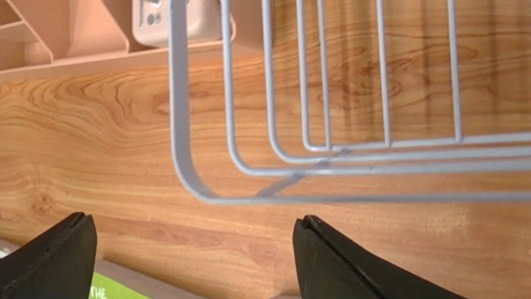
How far away from the fingertips is the dish rack @ (487, 87)? (in millimetres) A rough figure will do.
Approx. 175 mm.
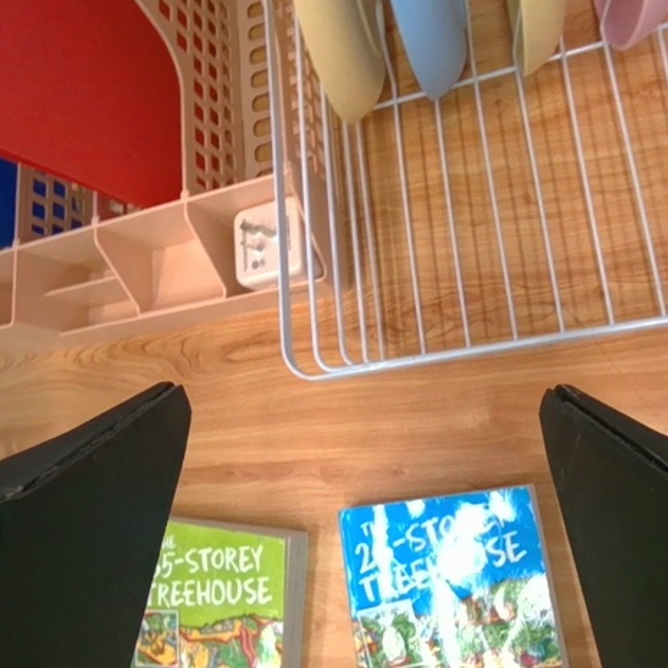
How far away from the fingertips is the pink plate @ (624, 23)? (in millimetres) A rough figure will do.
Approx. 315 mm.
